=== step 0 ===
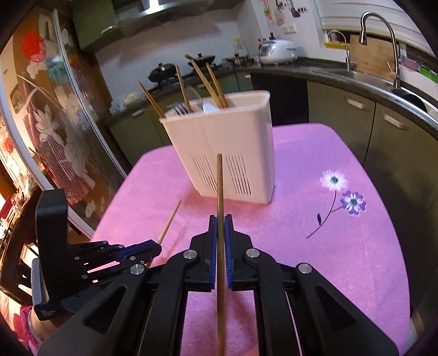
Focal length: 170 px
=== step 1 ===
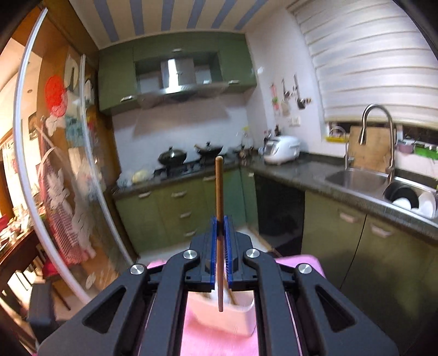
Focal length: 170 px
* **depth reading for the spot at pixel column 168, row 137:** 192.7 cm
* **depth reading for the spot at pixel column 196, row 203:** 162.4 cm
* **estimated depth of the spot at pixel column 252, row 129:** 210.8 cm
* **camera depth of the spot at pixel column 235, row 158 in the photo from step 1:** 187.1 cm
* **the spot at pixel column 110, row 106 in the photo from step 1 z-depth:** 131.6 cm
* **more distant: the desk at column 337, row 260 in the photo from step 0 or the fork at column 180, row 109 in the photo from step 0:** the fork
